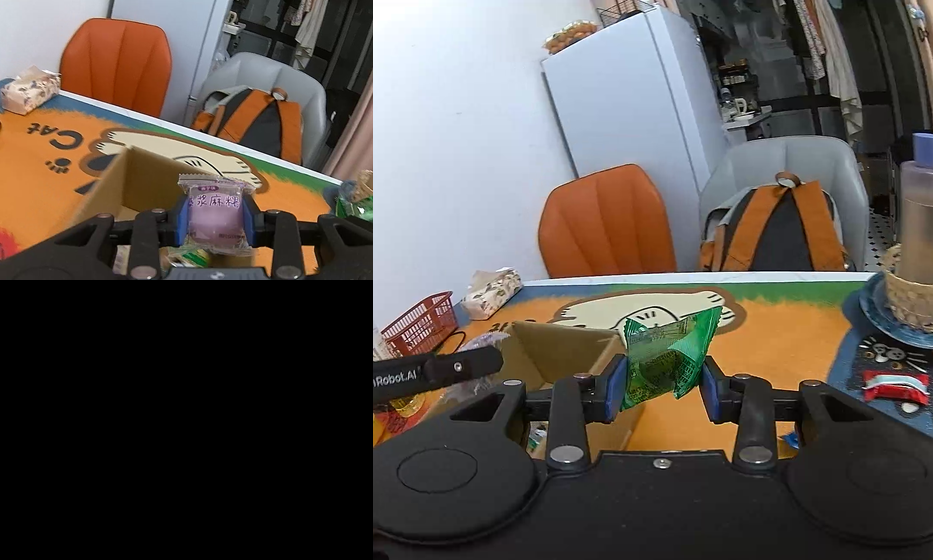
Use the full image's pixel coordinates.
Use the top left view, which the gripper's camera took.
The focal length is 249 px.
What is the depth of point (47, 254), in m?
0.057
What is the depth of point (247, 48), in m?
3.108
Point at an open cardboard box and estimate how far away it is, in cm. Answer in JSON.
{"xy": [139, 176], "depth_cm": 28.6}
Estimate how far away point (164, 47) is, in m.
0.978
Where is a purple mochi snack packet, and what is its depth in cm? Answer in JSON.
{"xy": [215, 211], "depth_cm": 13.3}
